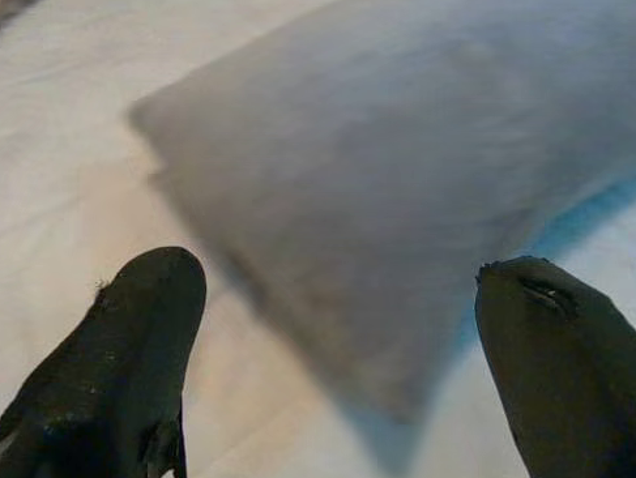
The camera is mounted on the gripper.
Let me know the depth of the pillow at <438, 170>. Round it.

Its depth is about 0.24 meters.

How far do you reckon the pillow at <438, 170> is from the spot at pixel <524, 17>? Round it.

I'd say 0.11 meters.

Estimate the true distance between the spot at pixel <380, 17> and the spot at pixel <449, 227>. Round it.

I get 0.13 meters.

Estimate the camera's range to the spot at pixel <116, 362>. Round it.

I'd estimate 0.06 meters.

